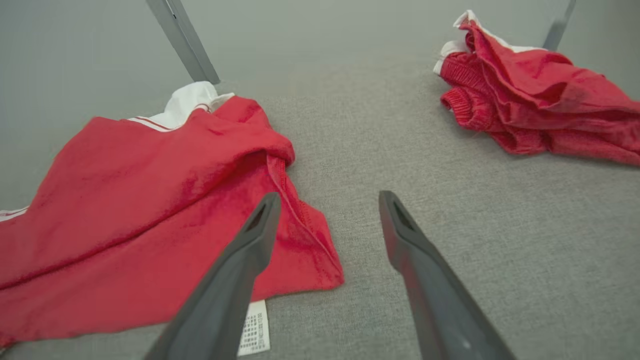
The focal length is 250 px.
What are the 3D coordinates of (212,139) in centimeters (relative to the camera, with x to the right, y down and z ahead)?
(-9.8, -3.6, 22.4)

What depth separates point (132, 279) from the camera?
0.187 meters

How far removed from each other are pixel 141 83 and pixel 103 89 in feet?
0.380

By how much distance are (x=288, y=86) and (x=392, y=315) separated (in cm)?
30.5

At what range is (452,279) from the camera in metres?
0.068

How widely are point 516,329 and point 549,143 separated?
153mm

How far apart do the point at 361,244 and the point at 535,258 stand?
11.3cm

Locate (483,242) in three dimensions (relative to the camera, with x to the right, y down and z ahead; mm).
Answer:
(112, 44, 168)

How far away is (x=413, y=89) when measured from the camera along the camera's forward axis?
0.954 feet

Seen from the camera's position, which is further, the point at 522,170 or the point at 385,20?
the point at 385,20

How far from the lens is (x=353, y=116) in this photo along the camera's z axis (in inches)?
10.71

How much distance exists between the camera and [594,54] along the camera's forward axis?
2.281 ft

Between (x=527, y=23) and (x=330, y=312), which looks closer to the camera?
(x=330, y=312)

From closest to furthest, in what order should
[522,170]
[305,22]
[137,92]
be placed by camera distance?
[522,170]
[305,22]
[137,92]

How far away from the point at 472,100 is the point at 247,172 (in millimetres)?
211

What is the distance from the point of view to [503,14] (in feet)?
2.025

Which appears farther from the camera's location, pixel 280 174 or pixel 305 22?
pixel 305 22

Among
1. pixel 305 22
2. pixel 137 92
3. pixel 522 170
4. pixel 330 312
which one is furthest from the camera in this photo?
pixel 137 92

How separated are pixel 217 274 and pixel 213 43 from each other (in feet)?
2.341

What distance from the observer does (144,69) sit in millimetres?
654

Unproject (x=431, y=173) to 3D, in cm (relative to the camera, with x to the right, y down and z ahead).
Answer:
(9.3, -0.4, 20.7)

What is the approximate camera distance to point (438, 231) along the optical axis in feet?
0.581

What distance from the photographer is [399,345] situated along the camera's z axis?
14.2 centimetres
